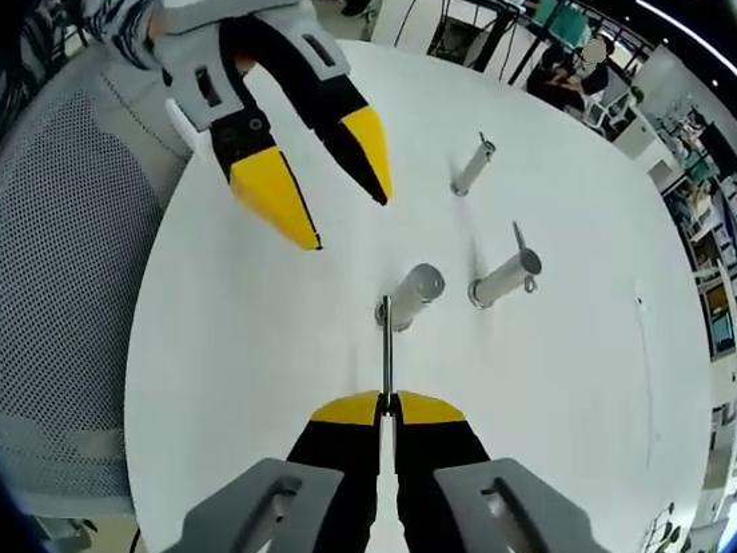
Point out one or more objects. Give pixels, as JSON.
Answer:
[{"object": "grey mesh office chair", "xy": [48, 330]}]

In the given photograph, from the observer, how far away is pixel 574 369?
0.20 meters

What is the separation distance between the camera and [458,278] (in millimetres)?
217

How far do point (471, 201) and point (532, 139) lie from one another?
227 mm

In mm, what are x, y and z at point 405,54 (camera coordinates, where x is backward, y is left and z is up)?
(-388, -65, 397)

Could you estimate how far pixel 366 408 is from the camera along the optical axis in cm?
9.5

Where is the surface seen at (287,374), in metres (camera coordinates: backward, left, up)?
(-0.165, 0.050, -0.062)

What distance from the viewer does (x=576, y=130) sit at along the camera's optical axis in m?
0.45

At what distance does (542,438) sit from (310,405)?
0.19 meters

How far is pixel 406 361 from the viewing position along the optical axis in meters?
0.18

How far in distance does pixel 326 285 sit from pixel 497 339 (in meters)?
0.14

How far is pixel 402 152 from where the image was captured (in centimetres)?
26.4

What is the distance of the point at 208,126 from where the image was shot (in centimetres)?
8.6

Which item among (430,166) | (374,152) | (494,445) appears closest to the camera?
(374,152)

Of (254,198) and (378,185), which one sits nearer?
(254,198)

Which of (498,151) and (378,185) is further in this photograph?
(498,151)

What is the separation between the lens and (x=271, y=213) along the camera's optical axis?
0.10m

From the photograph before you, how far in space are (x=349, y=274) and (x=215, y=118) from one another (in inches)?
5.39
